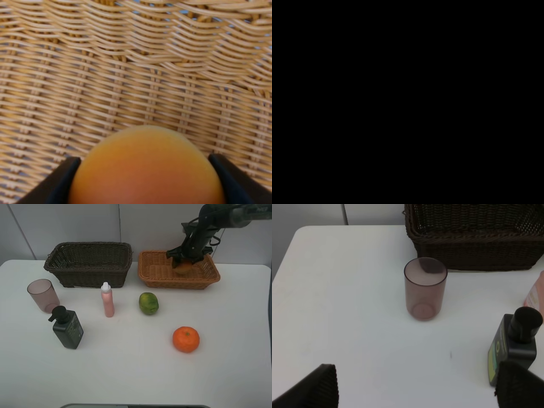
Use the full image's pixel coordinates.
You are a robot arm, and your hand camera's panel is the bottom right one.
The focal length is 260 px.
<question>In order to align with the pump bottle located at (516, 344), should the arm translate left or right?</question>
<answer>Right</answer>
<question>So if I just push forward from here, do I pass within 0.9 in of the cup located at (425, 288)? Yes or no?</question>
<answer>No</answer>
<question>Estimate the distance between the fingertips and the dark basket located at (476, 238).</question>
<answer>38.5 cm</answer>
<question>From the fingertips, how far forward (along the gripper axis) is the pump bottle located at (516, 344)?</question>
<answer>16.5 cm</answer>
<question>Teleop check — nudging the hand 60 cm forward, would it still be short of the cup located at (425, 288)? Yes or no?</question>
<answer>No</answer>
